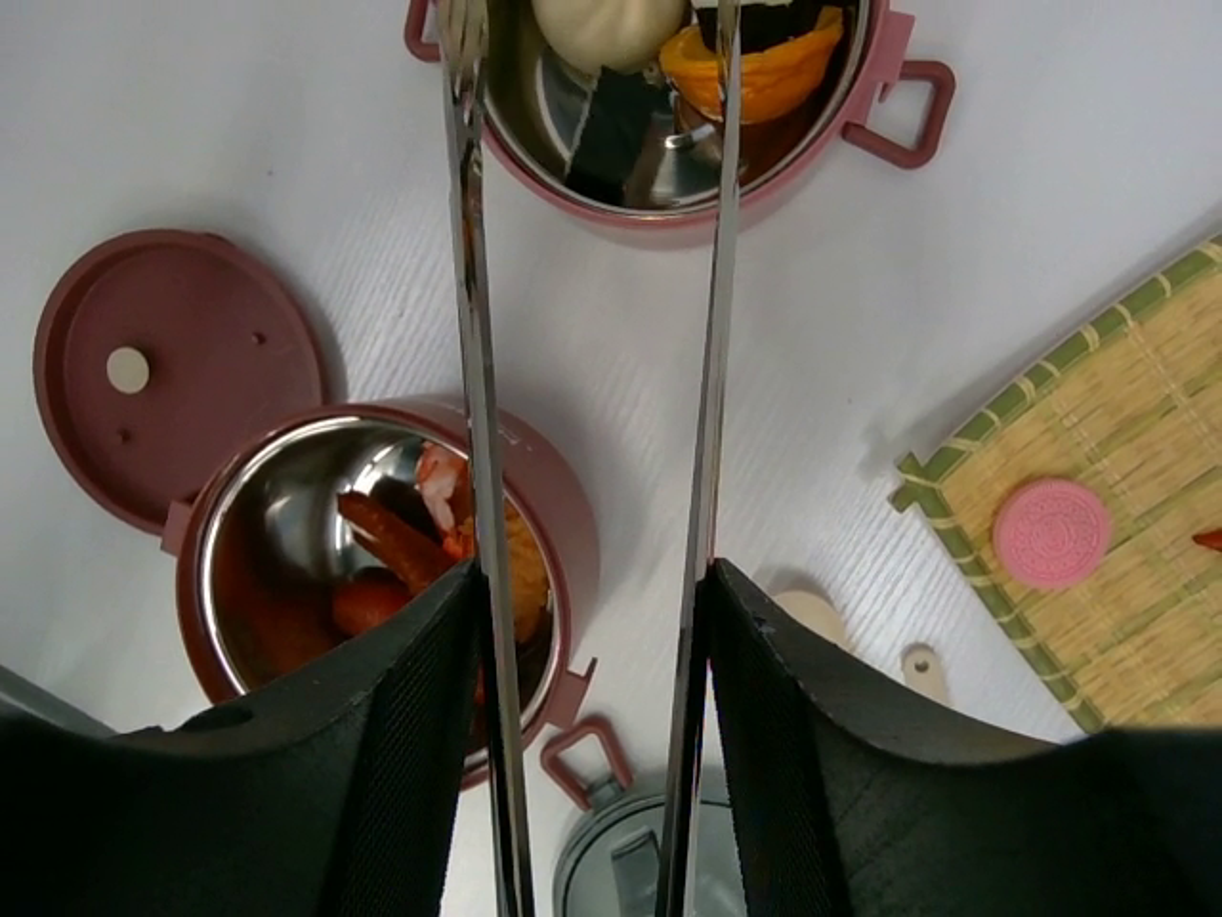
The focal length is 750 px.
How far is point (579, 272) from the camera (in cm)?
31.9
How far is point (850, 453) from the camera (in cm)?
31.5
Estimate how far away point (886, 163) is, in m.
0.294
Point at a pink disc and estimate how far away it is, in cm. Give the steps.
Position in the image: (1051, 532)
Endpoints: (1023, 581), (1079, 484)
Size in the image = sqrt((1079 - 1023)**2 + (581 - 484)**2) = 112 px
True size ~ 4.4 cm
Depth = focal length * true size / size in the image = 750 * 4.4 / 112 = 29.5 cm
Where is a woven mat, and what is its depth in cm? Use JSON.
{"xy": [1127, 440], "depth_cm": 29.2}
